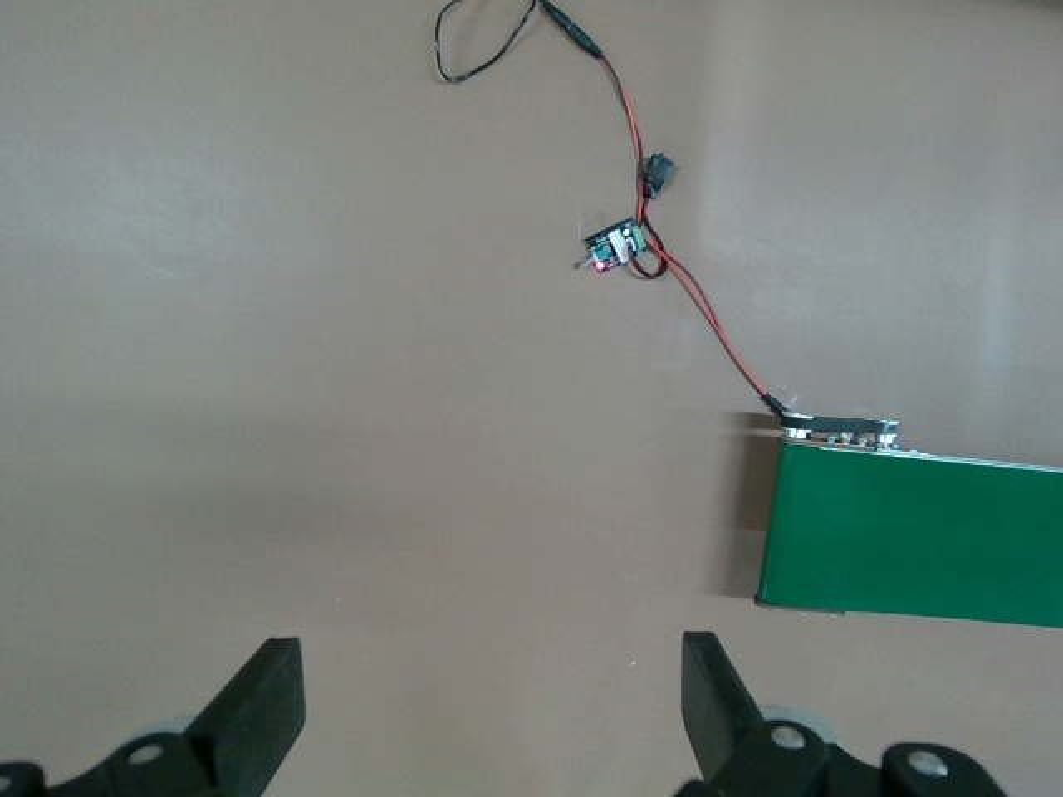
From the image, the width of the small circuit board at (622, 241) is estimated at four centimetres.
Relative to the camera, the small circuit board at (622, 241) sits at a depth of fifty-nine centimetres.
A ruler laid along the small circuit board at (622, 241) would read about five centimetres.
